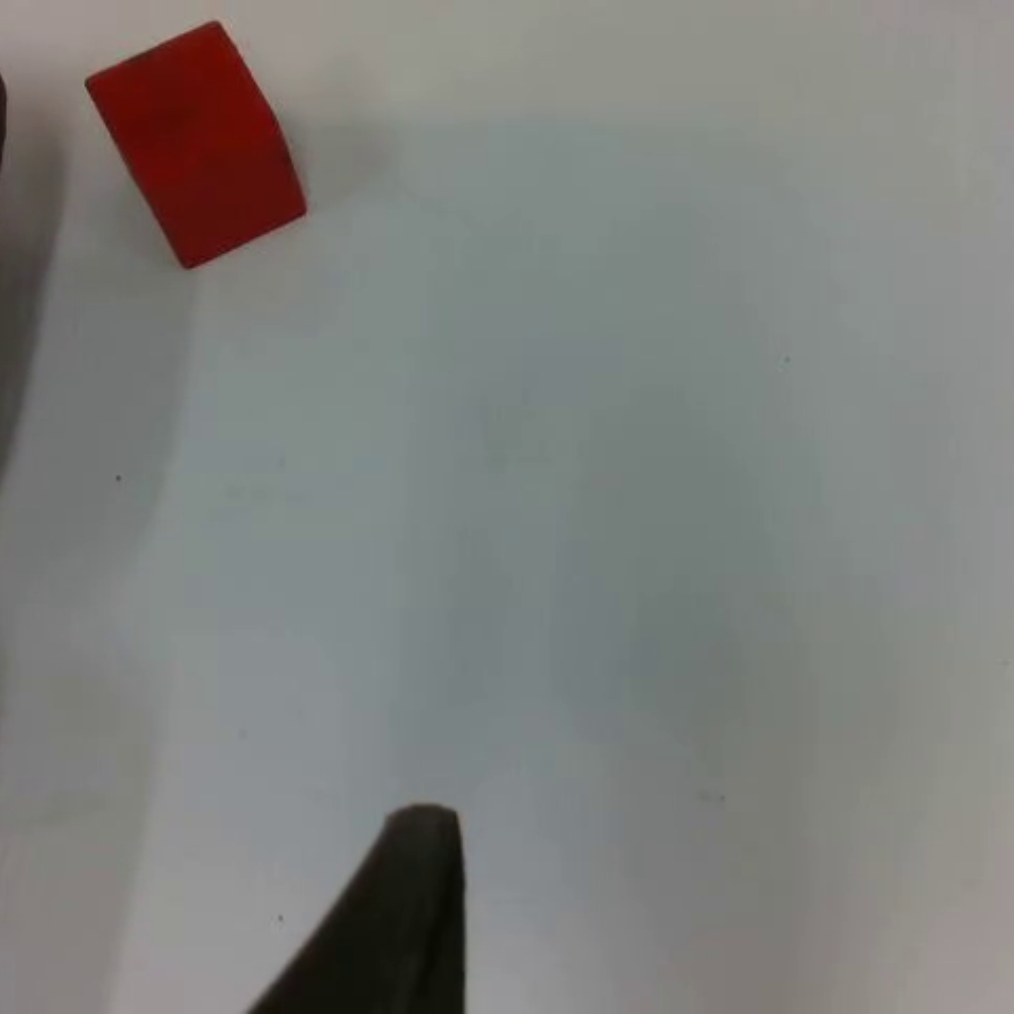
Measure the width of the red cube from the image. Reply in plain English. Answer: It measures about 0.049 m.
